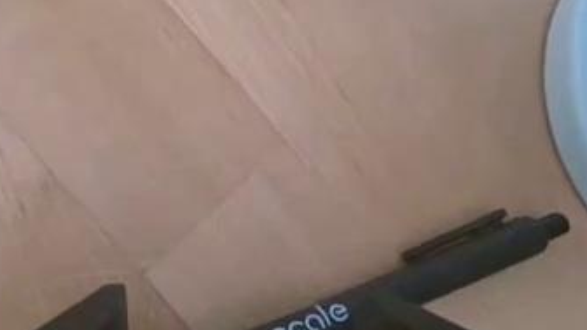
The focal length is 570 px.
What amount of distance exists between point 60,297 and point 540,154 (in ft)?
0.42

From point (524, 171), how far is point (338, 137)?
0.05 meters

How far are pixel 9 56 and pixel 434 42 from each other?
106 mm

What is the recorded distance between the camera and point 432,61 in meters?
0.16

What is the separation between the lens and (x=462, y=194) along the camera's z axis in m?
0.15

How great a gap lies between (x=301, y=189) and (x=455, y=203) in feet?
0.13

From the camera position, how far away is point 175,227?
125mm

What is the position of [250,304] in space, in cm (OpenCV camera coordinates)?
(-1.0, 3.2, 12.7)

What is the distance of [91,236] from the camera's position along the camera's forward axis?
0.12m

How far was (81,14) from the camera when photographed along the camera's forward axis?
0.13 m

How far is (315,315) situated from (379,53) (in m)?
0.07

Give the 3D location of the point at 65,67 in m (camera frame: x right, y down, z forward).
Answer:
(-0.052, -0.022, 0.125)

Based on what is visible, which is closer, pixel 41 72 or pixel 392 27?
pixel 41 72

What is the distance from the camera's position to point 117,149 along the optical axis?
0.409 ft

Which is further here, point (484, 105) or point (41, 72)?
point (484, 105)

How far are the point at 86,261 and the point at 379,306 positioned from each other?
6.2 centimetres

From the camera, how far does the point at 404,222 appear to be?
0.14 meters

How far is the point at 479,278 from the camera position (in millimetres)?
143

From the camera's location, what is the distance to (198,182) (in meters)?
0.13

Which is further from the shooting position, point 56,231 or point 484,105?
point 484,105

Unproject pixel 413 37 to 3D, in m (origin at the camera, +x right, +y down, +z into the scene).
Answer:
(0.030, -0.032, 0.157)
